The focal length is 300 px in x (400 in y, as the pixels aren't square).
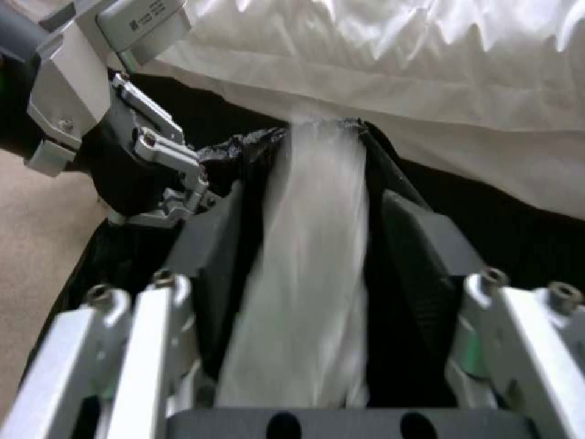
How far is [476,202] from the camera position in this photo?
427 millimetres

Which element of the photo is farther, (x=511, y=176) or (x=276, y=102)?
(x=276, y=102)

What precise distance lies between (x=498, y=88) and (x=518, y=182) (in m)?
0.104

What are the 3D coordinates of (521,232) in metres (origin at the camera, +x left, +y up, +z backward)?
(-0.322, -0.014, -0.410)

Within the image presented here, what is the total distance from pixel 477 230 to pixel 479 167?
8.2cm

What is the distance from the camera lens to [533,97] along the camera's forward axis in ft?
1.081

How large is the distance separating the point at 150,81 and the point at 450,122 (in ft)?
1.797

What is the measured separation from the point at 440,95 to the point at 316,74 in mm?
174

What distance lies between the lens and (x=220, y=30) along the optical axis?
18.44 inches

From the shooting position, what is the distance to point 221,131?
590mm

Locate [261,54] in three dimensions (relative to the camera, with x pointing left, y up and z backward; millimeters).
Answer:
(49, 194, -464)

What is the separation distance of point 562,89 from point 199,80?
51.2 centimetres

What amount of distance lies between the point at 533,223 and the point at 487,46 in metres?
0.201

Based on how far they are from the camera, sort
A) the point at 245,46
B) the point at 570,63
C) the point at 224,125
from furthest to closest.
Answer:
the point at 224,125, the point at 245,46, the point at 570,63

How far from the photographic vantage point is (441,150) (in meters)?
0.402

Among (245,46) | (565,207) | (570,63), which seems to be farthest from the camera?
(245,46)

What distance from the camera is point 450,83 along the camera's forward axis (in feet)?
1.175

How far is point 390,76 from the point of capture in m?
0.388

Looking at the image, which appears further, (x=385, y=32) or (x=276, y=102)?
(x=276, y=102)

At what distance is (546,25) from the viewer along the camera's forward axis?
30.9cm

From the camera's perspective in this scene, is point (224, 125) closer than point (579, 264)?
No

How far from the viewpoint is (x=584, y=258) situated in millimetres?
388

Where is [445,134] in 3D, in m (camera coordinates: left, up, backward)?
(-0.201, 0.084, -0.388)
